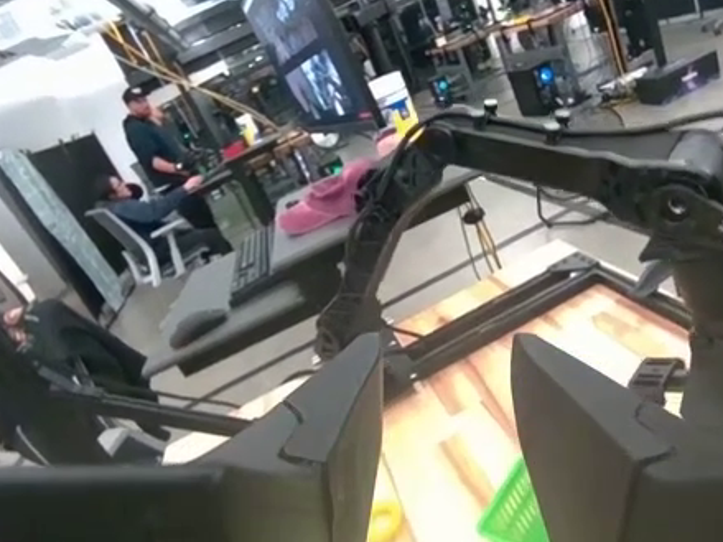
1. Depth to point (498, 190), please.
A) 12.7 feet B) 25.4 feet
A)
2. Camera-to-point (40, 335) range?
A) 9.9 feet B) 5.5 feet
B)
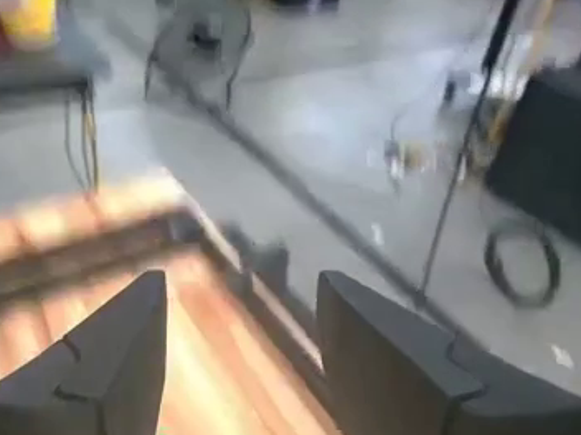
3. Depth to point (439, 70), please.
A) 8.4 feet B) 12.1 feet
B)
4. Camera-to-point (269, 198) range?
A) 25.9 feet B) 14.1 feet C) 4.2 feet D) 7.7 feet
D)
